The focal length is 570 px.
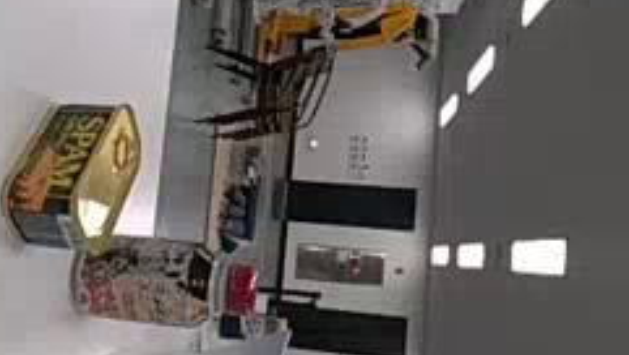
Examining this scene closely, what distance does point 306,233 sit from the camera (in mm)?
8416

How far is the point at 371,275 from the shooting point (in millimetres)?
8274

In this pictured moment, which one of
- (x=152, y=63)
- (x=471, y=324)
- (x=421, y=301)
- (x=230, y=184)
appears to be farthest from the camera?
(x=421, y=301)

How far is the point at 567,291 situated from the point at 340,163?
446.5cm

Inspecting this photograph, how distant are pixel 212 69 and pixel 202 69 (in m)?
0.288

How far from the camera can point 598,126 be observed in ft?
13.560

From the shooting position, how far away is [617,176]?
150.98 inches

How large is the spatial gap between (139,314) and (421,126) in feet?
27.113

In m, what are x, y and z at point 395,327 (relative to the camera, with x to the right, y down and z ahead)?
(1.098, 2.122, 8.160)

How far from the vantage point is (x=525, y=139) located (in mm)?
5437

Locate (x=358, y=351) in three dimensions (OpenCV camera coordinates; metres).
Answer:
(0.597, 2.475, 8.147)

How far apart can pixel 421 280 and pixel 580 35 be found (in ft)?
14.708

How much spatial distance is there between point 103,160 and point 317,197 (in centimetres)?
812.3

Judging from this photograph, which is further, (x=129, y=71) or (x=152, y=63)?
(x=152, y=63)

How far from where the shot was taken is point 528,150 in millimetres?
5321

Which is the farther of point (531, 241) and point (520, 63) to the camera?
point (520, 63)

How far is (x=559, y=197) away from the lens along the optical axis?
15.097 feet

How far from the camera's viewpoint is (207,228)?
4366 millimetres

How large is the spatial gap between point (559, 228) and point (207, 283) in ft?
14.951

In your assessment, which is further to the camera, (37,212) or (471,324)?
(471,324)

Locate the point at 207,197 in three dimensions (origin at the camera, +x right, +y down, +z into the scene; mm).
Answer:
(-836, 153, 4303)

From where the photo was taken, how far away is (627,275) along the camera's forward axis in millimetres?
3570

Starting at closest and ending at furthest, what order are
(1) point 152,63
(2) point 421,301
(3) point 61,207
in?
(3) point 61,207 → (1) point 152,63 → (2) point 421,301
